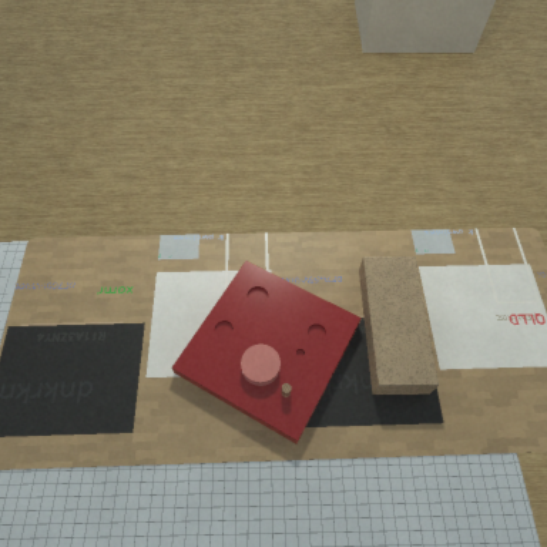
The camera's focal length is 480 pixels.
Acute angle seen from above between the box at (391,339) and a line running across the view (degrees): 89
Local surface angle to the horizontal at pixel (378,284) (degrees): 0
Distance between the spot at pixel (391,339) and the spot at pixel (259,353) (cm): 14
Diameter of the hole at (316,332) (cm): 2
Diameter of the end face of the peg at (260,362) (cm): 4
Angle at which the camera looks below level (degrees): 60
